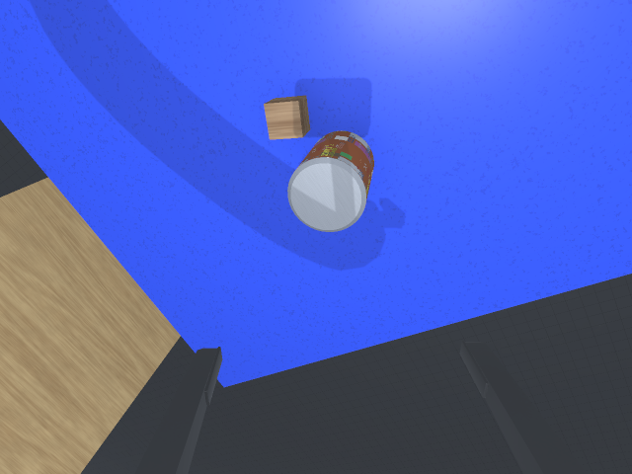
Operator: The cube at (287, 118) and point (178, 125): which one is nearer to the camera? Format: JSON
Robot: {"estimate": "cube at (287, 118)"}
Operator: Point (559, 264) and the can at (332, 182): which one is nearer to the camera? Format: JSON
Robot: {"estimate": "can at (332, 182)"}
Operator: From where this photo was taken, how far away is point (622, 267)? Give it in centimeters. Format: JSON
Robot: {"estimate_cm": 44.3}
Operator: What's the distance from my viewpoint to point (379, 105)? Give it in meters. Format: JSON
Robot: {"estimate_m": 0.414}
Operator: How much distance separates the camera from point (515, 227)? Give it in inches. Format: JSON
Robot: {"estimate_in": 17.6}
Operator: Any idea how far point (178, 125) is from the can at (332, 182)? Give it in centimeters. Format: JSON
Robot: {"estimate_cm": 23.5}
